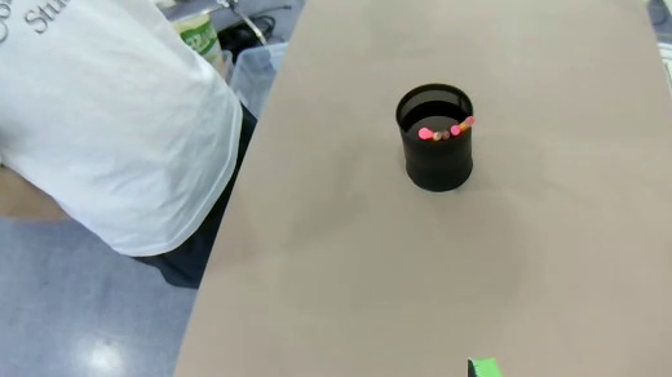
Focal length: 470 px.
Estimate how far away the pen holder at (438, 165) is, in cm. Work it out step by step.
True size ≈ 12.4 cm
Opposite edges: (434, 84), (434, 190)
Size in pixels = 190 - 84 = 106 px
Distance = focal length * true size / size in pixels = 470 * 12.4 / 106 = 55.0 cm
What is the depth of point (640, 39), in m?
0.567
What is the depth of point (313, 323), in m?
0.520
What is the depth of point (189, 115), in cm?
67.4
